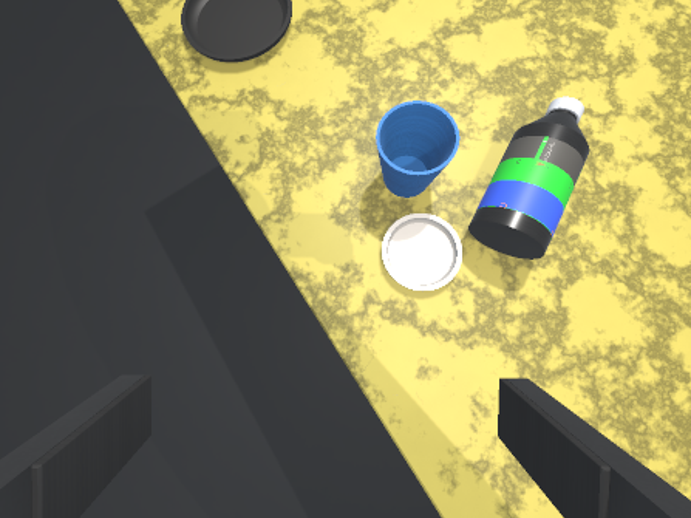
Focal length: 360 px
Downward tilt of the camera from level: 79 degrees
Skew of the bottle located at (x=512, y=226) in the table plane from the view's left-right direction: 61 degrees
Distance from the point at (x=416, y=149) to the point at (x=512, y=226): 12.6 cm
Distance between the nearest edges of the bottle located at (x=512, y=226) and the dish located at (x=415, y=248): 1.1 cm
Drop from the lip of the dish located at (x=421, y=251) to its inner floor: 0.9 cm
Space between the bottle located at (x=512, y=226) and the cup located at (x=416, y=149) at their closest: 4.6 cm
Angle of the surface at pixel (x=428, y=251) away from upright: 90 degrees
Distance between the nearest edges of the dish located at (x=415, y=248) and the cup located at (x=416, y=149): 2.0 cm
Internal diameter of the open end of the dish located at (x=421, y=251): 6.7 cm
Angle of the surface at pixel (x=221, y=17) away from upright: 90 degrees
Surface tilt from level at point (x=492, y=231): 90 degrees
